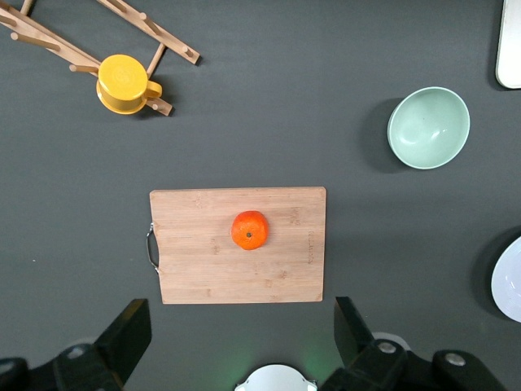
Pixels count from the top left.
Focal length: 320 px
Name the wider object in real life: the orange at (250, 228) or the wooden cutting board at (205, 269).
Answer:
the wooden cutting board
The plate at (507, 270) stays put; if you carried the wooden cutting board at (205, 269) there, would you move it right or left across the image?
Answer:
right
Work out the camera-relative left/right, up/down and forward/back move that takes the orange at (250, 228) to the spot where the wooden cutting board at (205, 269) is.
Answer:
left 94 mm, down 90 mm, forward 85 mm
